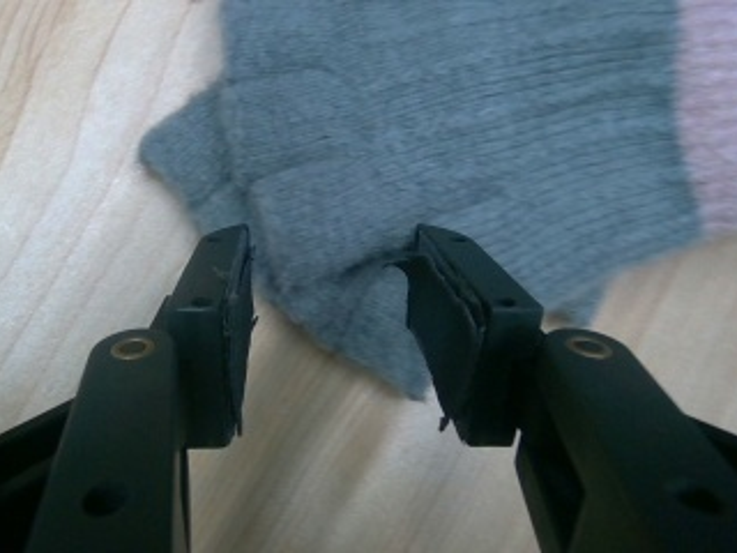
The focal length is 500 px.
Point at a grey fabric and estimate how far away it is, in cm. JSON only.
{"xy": [457, 127], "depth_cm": 11.1}
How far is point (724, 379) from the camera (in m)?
0.130
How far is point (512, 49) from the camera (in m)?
0.116
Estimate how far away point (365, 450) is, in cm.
12.1
